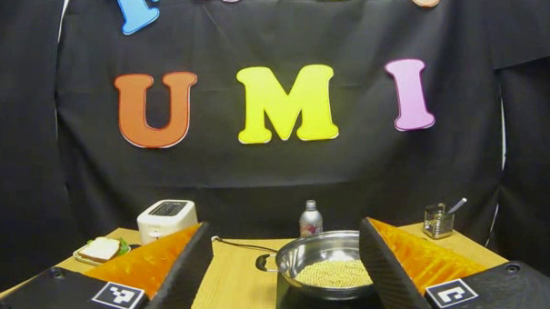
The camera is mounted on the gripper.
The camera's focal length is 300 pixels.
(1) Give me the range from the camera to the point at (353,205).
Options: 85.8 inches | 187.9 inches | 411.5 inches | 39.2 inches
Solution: 39.2 inches
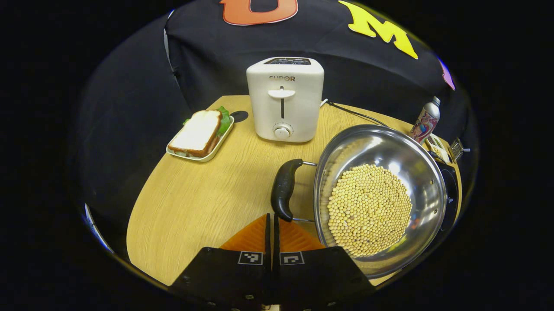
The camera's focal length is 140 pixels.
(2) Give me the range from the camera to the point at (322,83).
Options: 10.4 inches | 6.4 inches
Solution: 6.4 inches
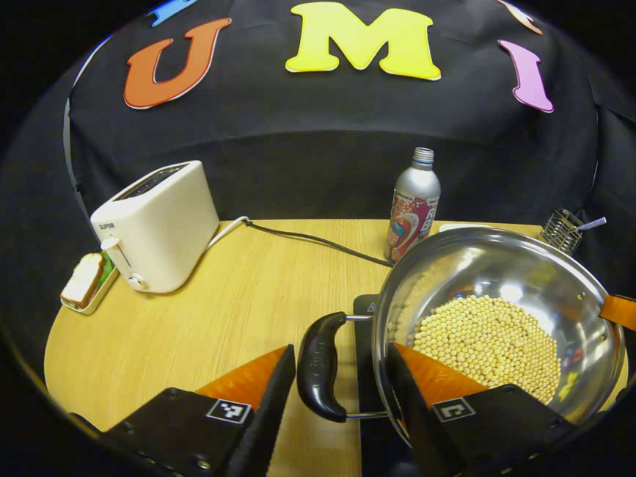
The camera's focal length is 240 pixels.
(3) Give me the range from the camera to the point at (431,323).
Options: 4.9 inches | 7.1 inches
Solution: 7.1 inches
